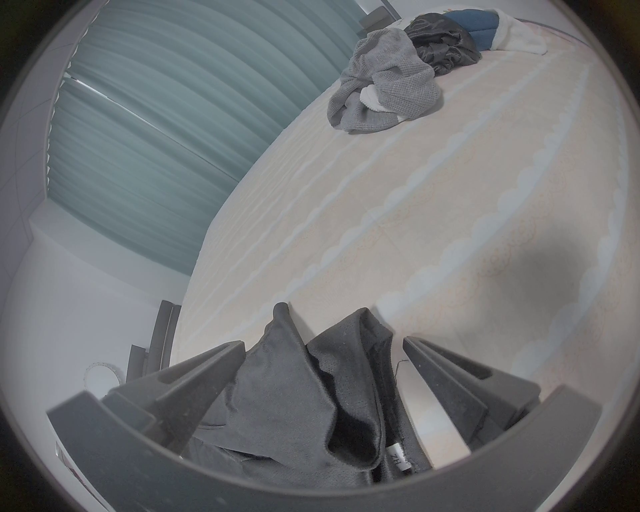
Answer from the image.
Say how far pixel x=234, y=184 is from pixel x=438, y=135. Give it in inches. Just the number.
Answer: 63.8
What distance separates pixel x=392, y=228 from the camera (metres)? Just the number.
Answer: 0.137
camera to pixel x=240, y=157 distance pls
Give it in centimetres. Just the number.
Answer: 123.0
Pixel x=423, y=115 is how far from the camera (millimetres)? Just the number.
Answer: 161
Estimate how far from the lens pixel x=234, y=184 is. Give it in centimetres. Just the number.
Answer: 139.0
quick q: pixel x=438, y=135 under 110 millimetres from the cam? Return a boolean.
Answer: False
